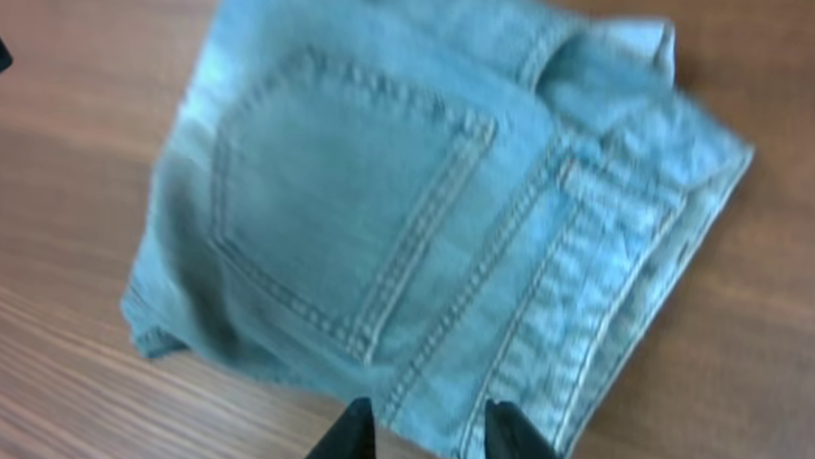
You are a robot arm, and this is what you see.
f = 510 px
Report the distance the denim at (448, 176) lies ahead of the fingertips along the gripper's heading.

161 mm.

